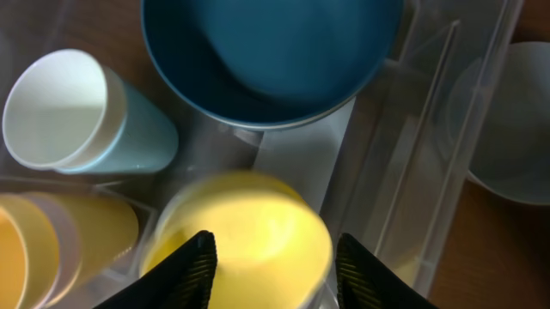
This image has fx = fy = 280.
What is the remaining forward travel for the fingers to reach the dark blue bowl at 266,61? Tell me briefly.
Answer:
18.5 centimetres or so.
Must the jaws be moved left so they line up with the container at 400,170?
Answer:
No
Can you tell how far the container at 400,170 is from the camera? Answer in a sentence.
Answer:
The container at 400,170 sits about 25.5 centimetres away.
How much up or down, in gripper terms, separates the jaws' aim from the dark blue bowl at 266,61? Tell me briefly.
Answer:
Estimate: 4.3 centimetres up.
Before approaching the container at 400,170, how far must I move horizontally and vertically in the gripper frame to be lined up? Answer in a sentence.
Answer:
Shift 11.6 centimetres right and 4.9 centimetres down.
